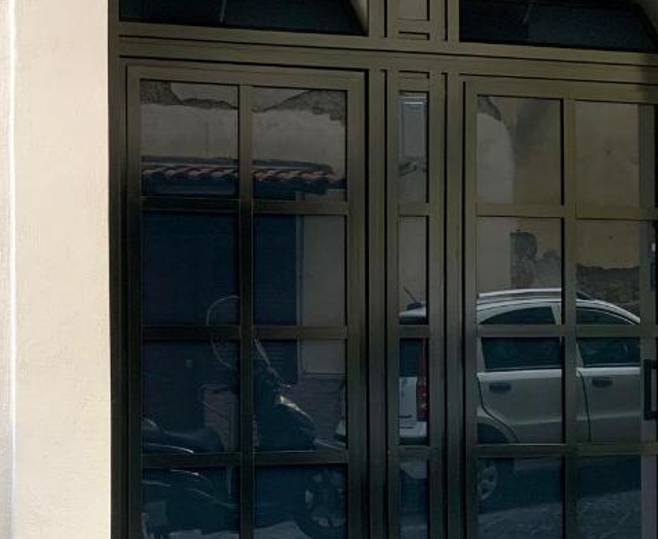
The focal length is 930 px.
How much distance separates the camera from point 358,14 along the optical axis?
326cm

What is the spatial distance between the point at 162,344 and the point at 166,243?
32cm

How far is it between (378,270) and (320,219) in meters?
0.26

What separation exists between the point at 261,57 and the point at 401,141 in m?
0.55

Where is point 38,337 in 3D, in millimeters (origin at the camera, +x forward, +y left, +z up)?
(2535, 813, -190)

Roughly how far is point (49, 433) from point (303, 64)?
4.78 feet

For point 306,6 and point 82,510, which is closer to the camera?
point 82,510

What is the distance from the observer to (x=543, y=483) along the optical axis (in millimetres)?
3270

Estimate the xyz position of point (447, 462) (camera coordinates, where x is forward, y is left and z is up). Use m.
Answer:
(3.16, -0.40, -0.66)

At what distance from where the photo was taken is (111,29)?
295 centimetres

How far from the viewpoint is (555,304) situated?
3.35m

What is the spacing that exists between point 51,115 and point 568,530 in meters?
2.20

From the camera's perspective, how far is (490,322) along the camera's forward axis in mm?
3267

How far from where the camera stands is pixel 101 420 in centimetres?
257

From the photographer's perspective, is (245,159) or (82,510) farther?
(245,159)

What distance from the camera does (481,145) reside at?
3326mm

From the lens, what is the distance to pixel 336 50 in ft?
10.4

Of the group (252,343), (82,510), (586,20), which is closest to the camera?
(82,510)

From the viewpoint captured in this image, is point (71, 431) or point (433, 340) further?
point (433, 340)

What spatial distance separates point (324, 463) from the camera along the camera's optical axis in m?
3.04

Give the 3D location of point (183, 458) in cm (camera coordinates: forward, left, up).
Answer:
(292, 47, -61)

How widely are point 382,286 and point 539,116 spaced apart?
2.78 ft

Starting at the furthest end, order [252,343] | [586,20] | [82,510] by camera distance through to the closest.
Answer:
[586,20]
[252,343]
[82,510]
